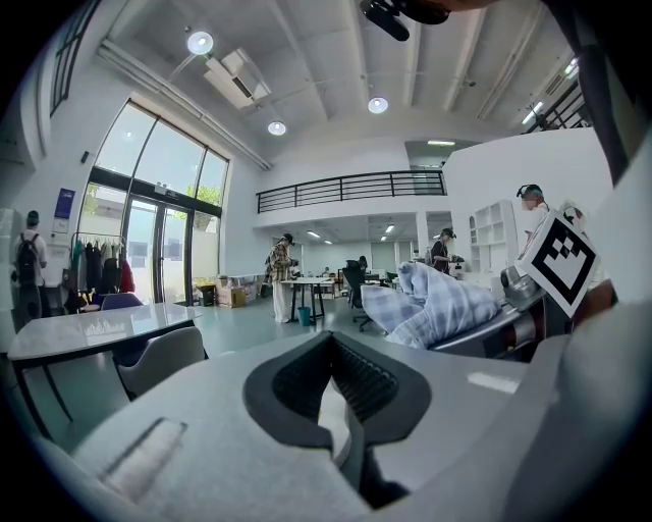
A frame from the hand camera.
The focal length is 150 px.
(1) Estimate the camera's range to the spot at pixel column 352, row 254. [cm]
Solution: ~733.2 centimetres
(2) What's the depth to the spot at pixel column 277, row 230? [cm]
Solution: ~614.0 centimetres
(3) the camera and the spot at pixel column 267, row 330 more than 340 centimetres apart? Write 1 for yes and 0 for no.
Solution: 0
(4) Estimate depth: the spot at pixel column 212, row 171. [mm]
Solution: ~3545 millimetres
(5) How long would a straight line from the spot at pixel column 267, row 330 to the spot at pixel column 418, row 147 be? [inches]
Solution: ~276.5 inches
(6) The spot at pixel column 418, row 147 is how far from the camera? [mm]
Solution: ~4401 millimetres
